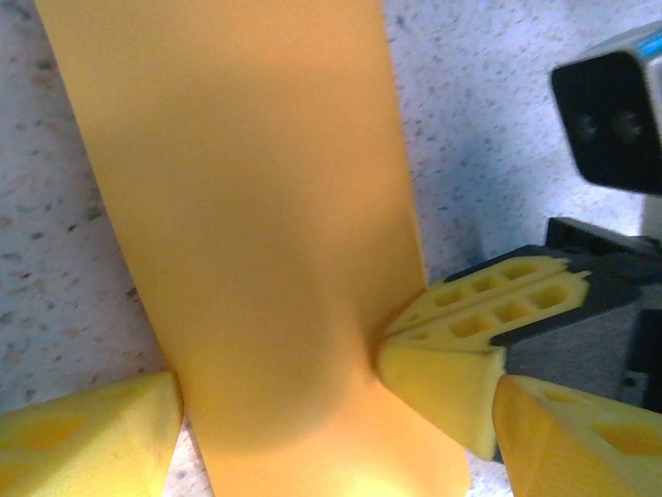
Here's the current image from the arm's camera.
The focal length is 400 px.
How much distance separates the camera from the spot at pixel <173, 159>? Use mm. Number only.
93
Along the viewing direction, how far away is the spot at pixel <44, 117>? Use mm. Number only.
84
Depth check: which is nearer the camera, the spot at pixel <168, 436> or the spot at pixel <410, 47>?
spot at pixel <168, 436>
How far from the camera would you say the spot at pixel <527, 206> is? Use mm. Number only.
190
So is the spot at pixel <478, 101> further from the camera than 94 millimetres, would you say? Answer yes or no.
yes
